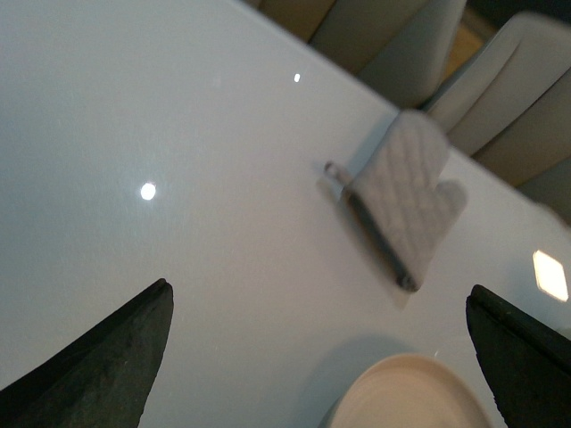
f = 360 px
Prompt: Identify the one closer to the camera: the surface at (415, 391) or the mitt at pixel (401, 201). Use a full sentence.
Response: Of the surface at (415, 391) and the mitt at pixel (401, 201), the shallower in depth is the surface at (415, 391).

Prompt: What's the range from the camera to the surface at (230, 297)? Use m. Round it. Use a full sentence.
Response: The camera is separated from the surface at (230, 297) by 0.32 metres.

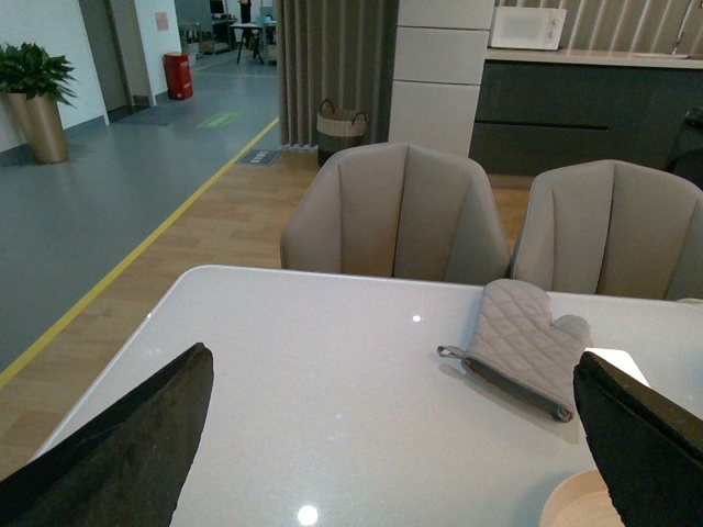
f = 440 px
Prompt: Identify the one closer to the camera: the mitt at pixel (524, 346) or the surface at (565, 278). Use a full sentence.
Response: Of the mitt at pixel (524, 346) and the surface at (565, 278), the shallower in depth is the mitt at pixel (524, 346).

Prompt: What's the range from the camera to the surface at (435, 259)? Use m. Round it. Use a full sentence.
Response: The camera is separated from the surface at (435, 259) by 0.91 metres.

